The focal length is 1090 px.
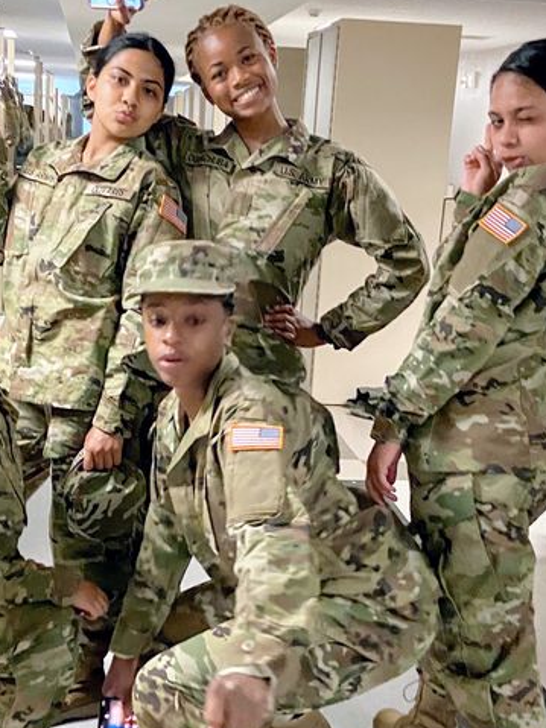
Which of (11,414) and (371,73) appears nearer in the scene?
(11,414)

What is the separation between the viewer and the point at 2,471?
218cm

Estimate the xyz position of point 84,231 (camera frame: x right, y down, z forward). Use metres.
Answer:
(-0.43, -0.30, 2.49)

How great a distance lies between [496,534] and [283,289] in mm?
756

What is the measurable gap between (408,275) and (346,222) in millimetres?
189

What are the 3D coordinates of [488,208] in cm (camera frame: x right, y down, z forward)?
(40, -29, 205)

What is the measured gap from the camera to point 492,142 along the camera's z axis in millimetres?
2188

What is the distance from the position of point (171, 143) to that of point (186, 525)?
989mm

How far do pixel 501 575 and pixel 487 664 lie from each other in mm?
175

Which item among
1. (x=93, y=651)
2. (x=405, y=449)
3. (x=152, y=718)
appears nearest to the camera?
(x=152, y=718)

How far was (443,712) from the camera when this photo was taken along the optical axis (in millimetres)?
2544

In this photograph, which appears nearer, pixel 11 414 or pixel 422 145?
pixel 11 414

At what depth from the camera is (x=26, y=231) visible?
2606 millimetres

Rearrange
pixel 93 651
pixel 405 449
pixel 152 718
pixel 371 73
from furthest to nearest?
pixel 371 73
pixel 93 651
pixel 405 449
pixel 152 718

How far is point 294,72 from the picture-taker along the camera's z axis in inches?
307

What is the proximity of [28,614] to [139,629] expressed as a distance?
0.23 m

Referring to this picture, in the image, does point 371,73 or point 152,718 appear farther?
point 371,73

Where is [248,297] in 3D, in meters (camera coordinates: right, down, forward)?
(-0.06, -0.15, 2.41)

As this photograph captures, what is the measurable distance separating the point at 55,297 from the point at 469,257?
1.00m

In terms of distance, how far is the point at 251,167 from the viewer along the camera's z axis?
2.48 meters

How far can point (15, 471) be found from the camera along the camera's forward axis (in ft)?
7.34

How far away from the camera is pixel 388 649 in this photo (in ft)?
6.57

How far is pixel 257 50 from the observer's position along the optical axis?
2432 millimetres
